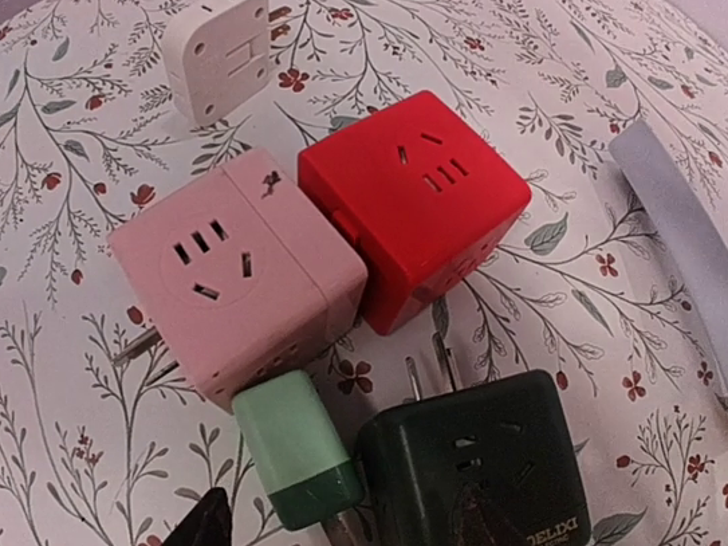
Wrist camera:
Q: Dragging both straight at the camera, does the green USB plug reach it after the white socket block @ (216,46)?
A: No
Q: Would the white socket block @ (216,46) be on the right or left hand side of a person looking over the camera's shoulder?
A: Left
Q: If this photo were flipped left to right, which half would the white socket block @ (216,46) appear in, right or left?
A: Right
